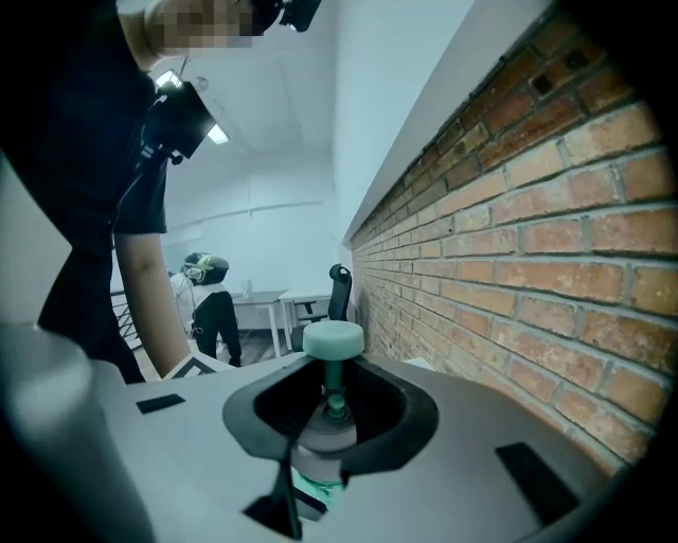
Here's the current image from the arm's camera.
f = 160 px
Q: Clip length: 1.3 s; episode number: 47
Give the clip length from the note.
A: 1.3 s
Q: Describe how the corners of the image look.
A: The corners are black, with a rounded fisheye-style vignette around the view.
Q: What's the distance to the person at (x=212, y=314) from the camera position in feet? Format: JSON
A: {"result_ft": 3.6}
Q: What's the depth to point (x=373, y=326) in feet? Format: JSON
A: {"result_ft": 4.2}
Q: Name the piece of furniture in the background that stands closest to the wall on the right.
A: a black office chair
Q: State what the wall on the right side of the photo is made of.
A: The wall on the right is made of bricks.
